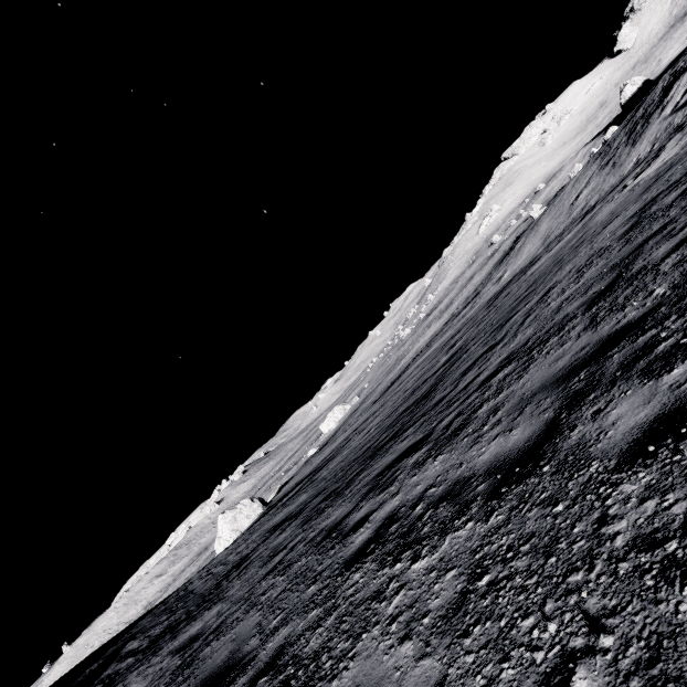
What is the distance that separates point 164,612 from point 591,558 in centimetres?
1757

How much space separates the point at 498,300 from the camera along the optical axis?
1858 cm

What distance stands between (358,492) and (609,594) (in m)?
5.96

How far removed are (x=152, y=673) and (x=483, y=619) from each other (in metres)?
8.91

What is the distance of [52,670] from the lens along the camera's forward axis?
77.0m

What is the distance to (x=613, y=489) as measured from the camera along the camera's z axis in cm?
193

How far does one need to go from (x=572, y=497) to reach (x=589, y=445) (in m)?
0.50

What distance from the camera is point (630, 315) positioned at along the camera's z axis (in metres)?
3.94

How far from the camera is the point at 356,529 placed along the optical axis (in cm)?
499

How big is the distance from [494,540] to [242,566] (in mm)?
11080

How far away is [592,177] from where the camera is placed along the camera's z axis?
1031 inches

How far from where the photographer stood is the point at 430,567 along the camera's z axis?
8.80ft

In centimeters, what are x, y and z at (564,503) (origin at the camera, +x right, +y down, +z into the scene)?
(134, 96, 214)

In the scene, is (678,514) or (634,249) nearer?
(678,514)

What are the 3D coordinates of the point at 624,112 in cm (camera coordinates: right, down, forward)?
(4908, -4034, 6229)

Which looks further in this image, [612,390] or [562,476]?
[612,390]

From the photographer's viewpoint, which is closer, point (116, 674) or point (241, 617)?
point (241, 617)

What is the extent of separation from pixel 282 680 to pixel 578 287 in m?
8.06

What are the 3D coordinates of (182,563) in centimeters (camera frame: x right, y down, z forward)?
(-3606, 4954, 7886)

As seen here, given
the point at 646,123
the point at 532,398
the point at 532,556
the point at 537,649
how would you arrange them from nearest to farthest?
the point at 537,649 → the point at 532,556 → the point at 532,398 → the point at 646,123

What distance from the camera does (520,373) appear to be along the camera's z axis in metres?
5.28

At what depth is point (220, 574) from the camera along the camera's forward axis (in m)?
12.8

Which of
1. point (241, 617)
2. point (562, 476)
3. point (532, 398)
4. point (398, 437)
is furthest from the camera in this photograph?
point (398, 437)
